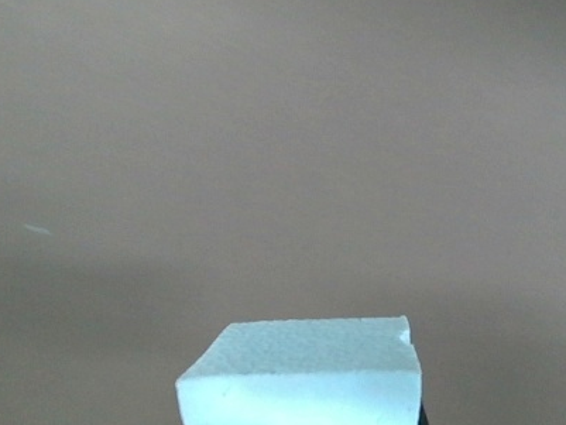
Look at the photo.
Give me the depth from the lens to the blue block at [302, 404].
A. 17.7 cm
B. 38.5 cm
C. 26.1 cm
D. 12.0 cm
D.

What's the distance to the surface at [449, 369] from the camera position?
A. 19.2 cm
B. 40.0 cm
B.

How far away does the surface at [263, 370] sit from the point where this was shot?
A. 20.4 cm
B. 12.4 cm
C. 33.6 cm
B.

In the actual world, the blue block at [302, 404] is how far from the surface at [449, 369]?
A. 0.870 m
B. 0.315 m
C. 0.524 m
B.

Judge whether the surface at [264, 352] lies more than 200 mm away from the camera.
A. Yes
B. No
B.

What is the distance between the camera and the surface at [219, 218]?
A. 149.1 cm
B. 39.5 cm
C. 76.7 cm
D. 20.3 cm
B.

